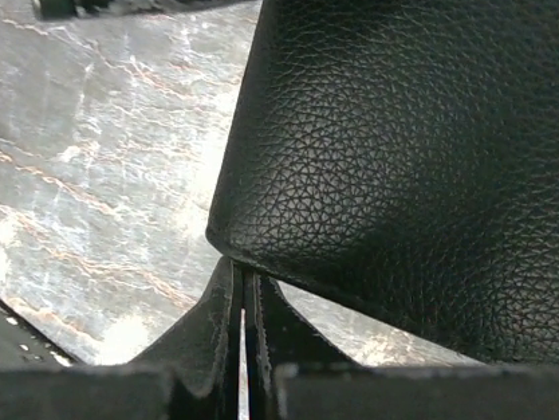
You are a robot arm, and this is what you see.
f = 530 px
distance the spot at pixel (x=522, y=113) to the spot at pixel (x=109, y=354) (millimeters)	197
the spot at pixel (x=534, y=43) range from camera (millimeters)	107
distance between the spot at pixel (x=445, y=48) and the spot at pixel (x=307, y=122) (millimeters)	33
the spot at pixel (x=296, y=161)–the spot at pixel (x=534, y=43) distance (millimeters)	55
